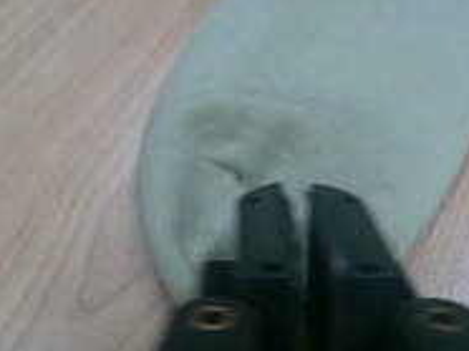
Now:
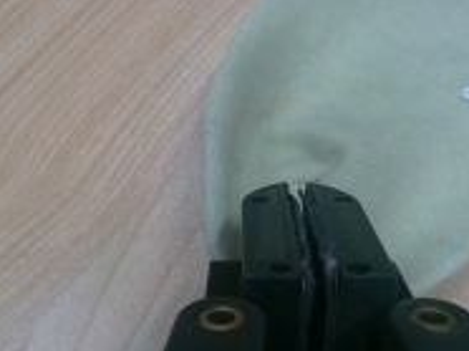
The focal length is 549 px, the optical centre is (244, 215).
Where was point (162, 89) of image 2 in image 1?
out of view
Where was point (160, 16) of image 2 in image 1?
out of view
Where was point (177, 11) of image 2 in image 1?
out of view
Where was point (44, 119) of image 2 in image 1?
out of view
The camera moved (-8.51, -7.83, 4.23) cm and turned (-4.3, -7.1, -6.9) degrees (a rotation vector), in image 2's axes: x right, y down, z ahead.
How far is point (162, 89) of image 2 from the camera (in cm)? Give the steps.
Same point in image 1: out of view, so can't triangulate
Estimated depth ≈ 13.6 cm
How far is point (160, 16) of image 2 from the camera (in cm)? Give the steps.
Same point in image 1: out of view, so can't triangulate
Estimated depth ≈ 14.6 cm
